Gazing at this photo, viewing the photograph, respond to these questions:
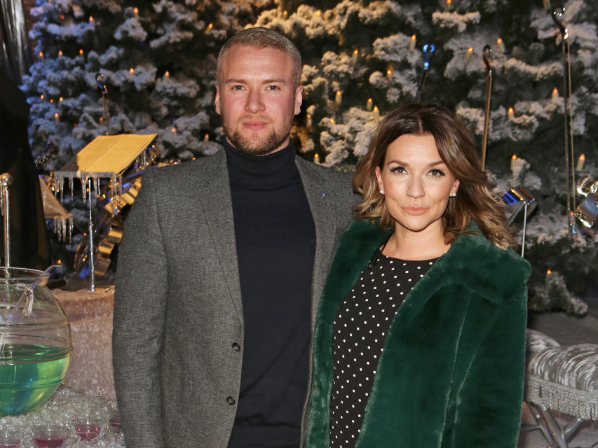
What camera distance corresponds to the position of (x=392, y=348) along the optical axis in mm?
1808

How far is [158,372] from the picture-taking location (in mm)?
1883

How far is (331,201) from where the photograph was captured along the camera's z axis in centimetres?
212

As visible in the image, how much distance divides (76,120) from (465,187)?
741 centimetres

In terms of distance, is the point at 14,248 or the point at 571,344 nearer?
the point at 14,248

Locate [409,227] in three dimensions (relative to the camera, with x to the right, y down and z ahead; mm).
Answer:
(285, 8, 1896)

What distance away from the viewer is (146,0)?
842 centimetres

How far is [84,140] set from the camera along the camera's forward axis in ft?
27.7

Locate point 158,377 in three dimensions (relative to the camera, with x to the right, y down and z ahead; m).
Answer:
(-0.36, 0.39, 1.88)

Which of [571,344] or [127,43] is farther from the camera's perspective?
[127,43]

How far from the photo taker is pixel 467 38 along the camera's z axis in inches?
261

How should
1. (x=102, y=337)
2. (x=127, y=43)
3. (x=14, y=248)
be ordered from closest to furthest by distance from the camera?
(x=102, y=337) → (x=14, y=248) → (x=127, y=43)

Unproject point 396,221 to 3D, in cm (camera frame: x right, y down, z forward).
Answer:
(27, -1, 204)

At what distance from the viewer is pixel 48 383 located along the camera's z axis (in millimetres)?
1894

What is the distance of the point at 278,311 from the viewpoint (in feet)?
6.29

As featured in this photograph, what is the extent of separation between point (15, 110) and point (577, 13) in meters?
4.70

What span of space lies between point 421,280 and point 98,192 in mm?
3793

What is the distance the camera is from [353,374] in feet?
6.27

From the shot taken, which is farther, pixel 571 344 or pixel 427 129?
pixel 571 344

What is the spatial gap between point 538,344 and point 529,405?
0.31 metres

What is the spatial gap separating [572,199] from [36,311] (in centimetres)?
548

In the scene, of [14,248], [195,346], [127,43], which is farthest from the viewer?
[127,43]

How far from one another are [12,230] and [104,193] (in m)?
0.81
